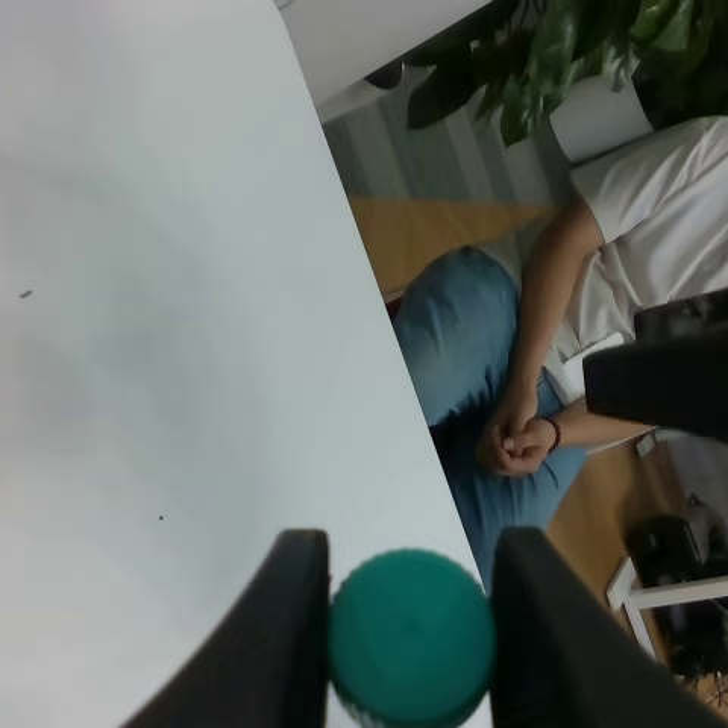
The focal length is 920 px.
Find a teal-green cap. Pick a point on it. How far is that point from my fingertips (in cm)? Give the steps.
Where the fingertips would meet: at (410, 593), depth: about 12.4 cm
Teal-green cap: at (411, 621), depth: about 11.0 cm
Forward = object depth - fingertip depth = 11.0 - 12.4 = -1.4 cm
Right of the fingertips: about 0.0 cm
Down from the fingertips: about 0.0 cm
Distance = sqrt(forward^2 + right^2 + down^2) = sqrt((-1.4)^2 + 0.0^2 + 0.0^2) = 1.4 cm
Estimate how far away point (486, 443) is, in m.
1.194
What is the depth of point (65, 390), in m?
0.402
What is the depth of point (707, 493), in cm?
352.5
